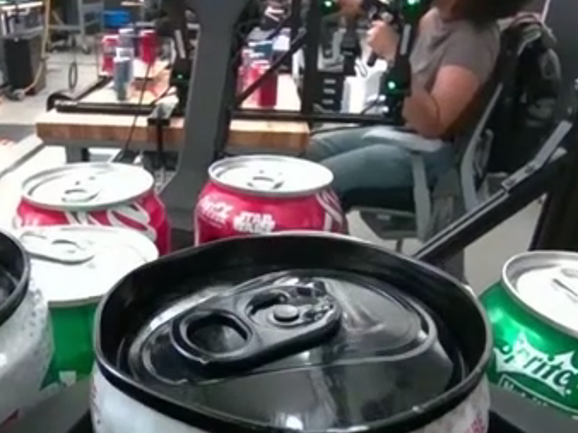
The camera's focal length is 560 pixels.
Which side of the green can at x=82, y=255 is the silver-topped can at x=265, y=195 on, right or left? right
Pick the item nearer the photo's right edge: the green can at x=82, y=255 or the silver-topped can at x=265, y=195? the silver-topped can
